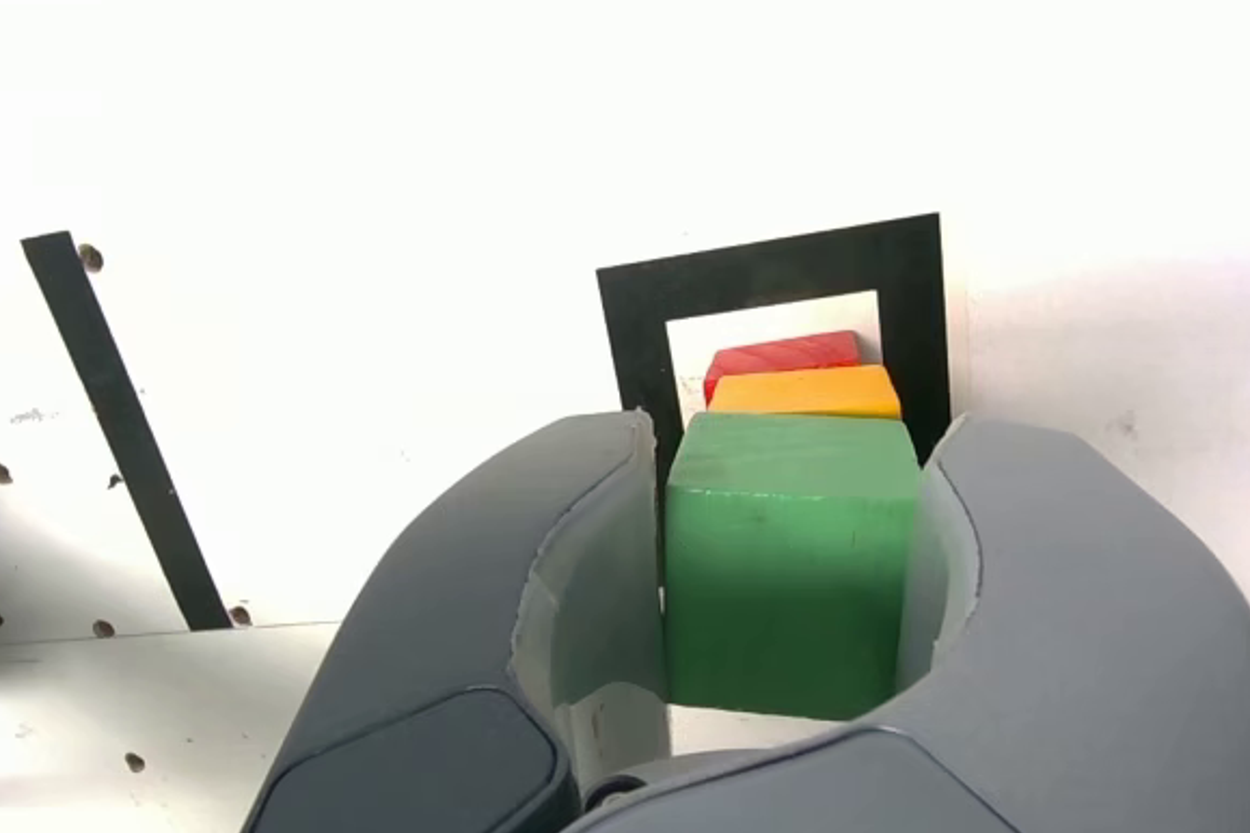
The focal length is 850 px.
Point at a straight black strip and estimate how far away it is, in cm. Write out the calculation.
Pixel: (126, 419)
Endpoints: (43, 237), (211, 627)
Size in pixels = sqrt((211 - 43)**2 + (627 - 237)**2) = 425 px
Actual size ~ 14.8 cm
Depth = focal length * actual size / size in pixels = 850 * 14.8 / 425 = 29.6 cm
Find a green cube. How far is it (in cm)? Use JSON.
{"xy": [793, 557], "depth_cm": 11.6}
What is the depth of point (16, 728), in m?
0.37
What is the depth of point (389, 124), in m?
0.24
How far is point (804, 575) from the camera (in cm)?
11.6
